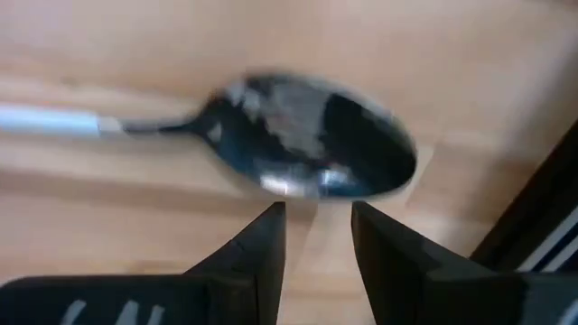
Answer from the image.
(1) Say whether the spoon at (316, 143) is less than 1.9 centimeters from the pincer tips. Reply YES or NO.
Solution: NO
